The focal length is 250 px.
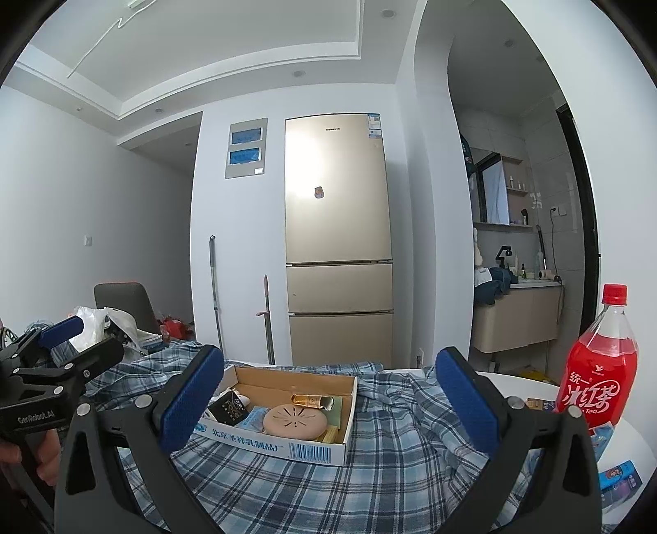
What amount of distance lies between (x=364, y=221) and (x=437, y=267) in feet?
1.545

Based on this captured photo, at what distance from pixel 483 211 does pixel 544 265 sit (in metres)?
0.679

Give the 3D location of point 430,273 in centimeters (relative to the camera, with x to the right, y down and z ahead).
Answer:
(58.8, -0.3, 136.3)

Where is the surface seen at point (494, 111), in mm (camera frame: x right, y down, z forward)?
(1497, -1466, 1539)

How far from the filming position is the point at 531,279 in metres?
1.504

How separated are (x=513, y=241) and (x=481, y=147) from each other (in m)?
0.809

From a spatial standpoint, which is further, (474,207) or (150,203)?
(150,203)

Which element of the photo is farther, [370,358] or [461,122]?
[461,122]

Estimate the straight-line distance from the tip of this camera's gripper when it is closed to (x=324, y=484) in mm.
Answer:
206

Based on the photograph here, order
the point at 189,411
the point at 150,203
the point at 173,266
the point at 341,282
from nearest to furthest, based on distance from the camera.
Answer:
the point at 189,411, the point at 341,282, the point at 150,203, the point at 173,266

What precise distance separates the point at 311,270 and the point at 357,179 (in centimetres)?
50.7

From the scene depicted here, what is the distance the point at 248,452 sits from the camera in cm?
25.2

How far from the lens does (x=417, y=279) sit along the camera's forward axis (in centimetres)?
161.1

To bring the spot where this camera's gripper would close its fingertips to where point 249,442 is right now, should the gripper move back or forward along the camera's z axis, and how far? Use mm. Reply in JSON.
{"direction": "forward", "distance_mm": 120}

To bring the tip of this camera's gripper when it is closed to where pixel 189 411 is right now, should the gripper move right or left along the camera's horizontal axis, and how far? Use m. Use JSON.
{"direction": "left", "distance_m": 0.053}

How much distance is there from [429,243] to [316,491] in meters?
1.384

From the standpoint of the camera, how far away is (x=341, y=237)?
3.990 feet

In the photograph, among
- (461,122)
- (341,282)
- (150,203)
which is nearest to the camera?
(341,282)

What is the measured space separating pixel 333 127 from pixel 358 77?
928 mm

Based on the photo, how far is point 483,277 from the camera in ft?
4.096

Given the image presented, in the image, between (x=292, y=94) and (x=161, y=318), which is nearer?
(x=292, y=94)

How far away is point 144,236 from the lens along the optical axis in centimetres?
256.0

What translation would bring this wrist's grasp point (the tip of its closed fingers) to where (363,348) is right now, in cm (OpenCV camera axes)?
(18.1, 33.7, 110.3)

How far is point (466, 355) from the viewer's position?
4.173 feet

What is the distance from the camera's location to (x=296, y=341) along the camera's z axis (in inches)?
49.64

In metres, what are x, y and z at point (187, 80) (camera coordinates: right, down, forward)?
(-1.194, -1.648, 1.419)

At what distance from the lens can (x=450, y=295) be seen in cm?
126.4
